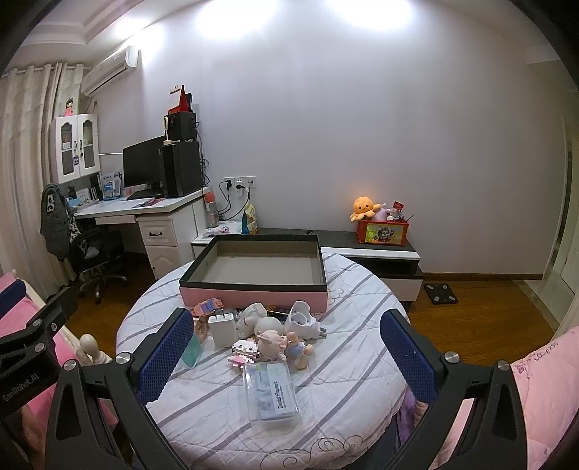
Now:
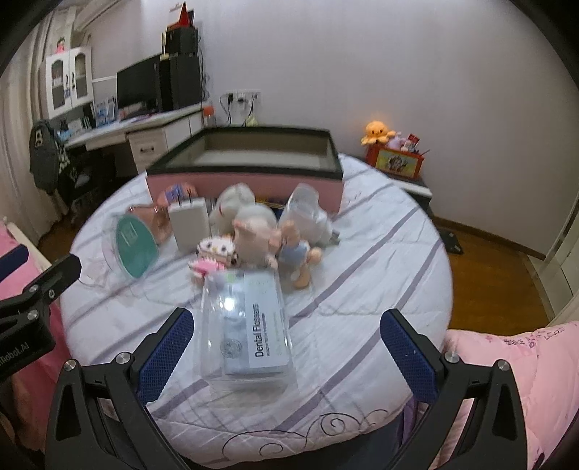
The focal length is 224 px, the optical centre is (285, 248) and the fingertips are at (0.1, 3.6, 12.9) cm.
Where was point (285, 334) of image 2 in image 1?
[293, 396]
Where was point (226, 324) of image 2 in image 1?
[258, 393]
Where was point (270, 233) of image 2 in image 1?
[280, 340]
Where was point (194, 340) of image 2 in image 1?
[237, 403]
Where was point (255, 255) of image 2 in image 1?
[272, 353]
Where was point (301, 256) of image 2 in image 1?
[300, 351]
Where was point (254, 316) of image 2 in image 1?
[275, 388]
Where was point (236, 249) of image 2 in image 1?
[259, 349]
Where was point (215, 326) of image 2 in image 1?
[252, 394]
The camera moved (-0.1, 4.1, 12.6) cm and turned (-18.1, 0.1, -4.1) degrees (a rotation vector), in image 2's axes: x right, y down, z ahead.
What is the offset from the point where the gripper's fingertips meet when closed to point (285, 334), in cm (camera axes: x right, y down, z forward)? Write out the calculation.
Same point in image 1: (293, 396)
Lens distortion: too large to triangulate
Estimated depth: about 13.6 cm
Right of the camera: about 0.0 cm
Down from the camera: about 5.5 cm
From the fingertips = (right, down, depth) - fingertips = (0.0, 5.5, 13.6) - (0.1, 3.6, 12.9) = (-0.1, 1.9, 0.7) cm
Between the fingers? no
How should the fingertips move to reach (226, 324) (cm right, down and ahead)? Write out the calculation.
Same point in image 1: (258, 393)
Lens distortion: too large to triangulate
Estimated depth: about 14.0 cm
Right of the camera: about -4.0 cm
Down from the camera: about 5.1 cm
From the fingertips = (right, down, depth) - fingertips = (-4.0, 5.1, 14.0) - (0.1, 3.6, 12.9) = (-4.1, 1.5, 1.1) cm
Between the fingers? maybe
